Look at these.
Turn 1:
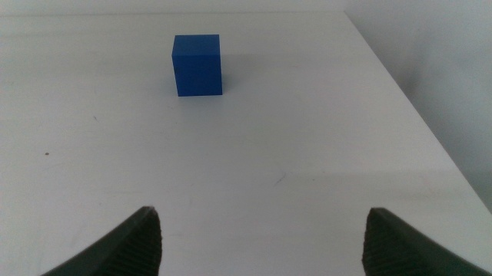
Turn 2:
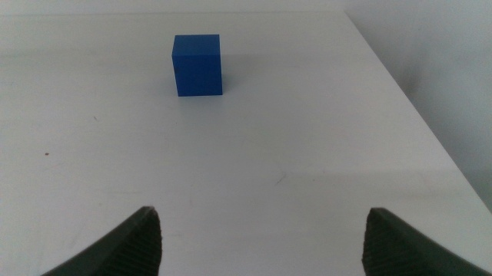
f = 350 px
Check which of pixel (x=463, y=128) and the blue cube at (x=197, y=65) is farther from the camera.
pixel (x=463, y=128)
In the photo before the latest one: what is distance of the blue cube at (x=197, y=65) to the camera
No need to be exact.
370mm
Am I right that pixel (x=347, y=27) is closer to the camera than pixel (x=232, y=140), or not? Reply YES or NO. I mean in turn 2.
NO
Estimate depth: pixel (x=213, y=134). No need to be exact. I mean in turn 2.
340mm
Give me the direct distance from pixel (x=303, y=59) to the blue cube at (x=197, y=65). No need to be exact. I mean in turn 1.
162mm
